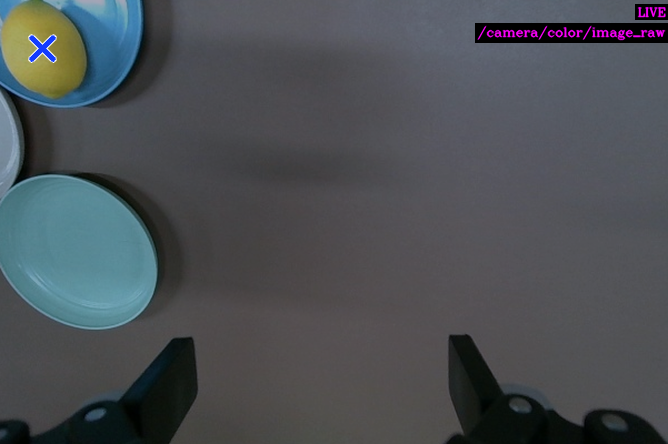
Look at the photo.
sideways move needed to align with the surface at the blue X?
26.3 cm left
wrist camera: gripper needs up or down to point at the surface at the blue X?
up
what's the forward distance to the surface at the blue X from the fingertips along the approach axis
24.0 cm
